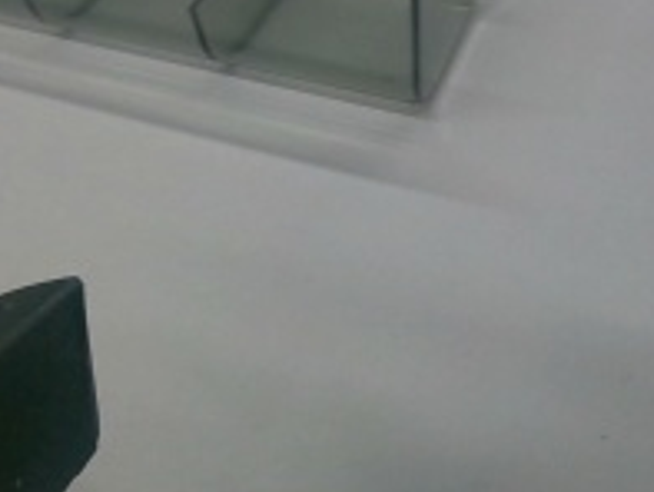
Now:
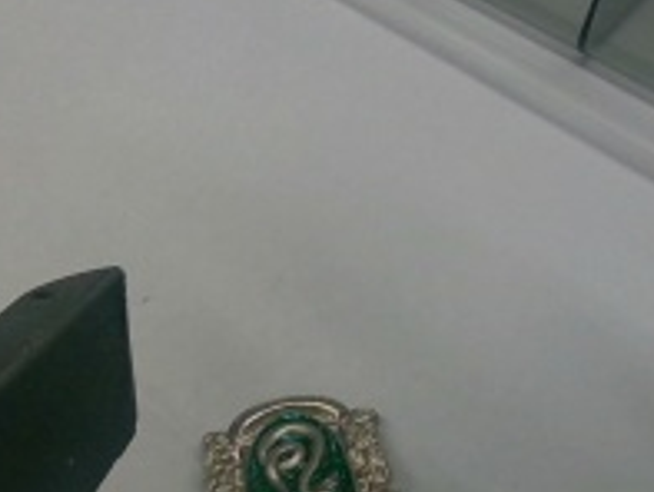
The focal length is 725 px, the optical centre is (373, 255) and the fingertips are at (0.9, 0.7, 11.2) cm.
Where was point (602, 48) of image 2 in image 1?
[241, 52]
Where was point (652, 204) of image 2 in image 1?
[304, 182]
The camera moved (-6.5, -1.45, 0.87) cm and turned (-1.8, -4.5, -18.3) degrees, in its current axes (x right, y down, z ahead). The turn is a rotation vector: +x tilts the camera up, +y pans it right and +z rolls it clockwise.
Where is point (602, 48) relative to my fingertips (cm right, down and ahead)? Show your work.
Match in image 1: (241, 52)
Lens distortion: small
Corrected for the turn = (241, 52) rotated by (1.8, 4.5, 18.3) degrees = (371, 7)
Parallax in x = 371 − 602 = -231 px
Pixels from centre = 371 − 373 = -2 px
Depth = (focal length × move right − pixels from centre × move ahead) / parallax = (725 × (-6.5) − (-2) × 0.87) / (-231) = (-4712.5 − (-1.74)) / (-231) = -4710.76 / (-231) = 20.4 cm
Right of the camera = (x − centre x) × depth / focal length = (602 − 373) × 20.4 / 725 = 6.4 cm
Down from the camera = (y − centre y) × depth / focal length = (48 − 255) × 20.4 / 725 = -5.8 cm
From the fingertips = (right, down, depth) − fingertips = (6.4, -5.8, 20.4) − (0.9, 0.7, 11.2) = (5.5, -6.5, 9.2) cm
Between the fingers? no
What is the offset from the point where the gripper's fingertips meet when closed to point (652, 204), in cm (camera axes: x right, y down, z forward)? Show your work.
Match in image 1: (304, 182)
Lens distortion: small
Corrected for the turn = (304, 182) rotated by (1.8, 4.5, 18.3) degrees = (390, 151)
Parallax in x = 390 − 652 = -262 px
Pixels from centre = 390 − 373 = 17 px
Depth = (focal length × move right − pixels from centre × move ahead) / parallax = (725 × (-6.5) − 17 × 0.87) / (-262) = (-4712.5 − 14.79) / (-262) = -4727.29 / (-262) = 18.0 cm
Right of the camera = (x − centre x) × depth / focal length = (652 − 373) × 18.0 / 725 = 6.9 cm
Down from the camera = (y − centre y) × depth / focal length = (204 − 255) × 18.0 / 725 = -1.3 cm
From the fingertips = (right, down, depth) − fingertips = (6.9, -1.3, 18.0) − (0.9, 0.7, 11.2) = (6.0, -2.0, 6.8) cm
Between the fingers? no
